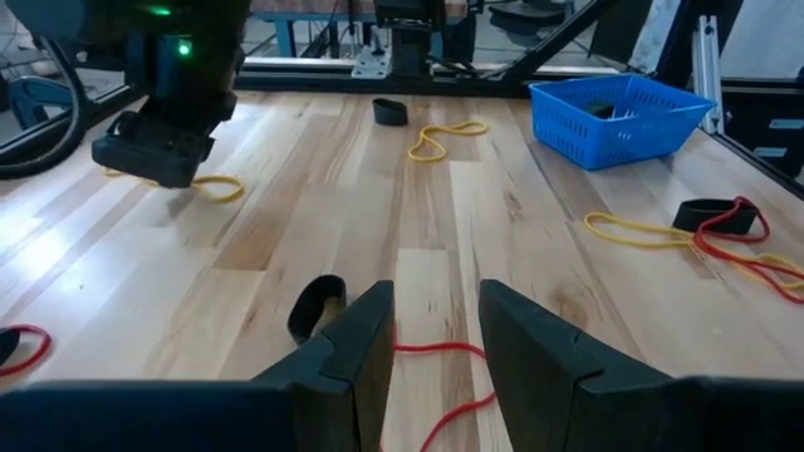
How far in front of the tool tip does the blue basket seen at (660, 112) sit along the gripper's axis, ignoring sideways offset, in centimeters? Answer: 29.8 centimeters
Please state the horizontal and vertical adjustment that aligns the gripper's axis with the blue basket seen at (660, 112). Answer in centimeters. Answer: right by 22.8 centimeters; up by 3.0 centimeters
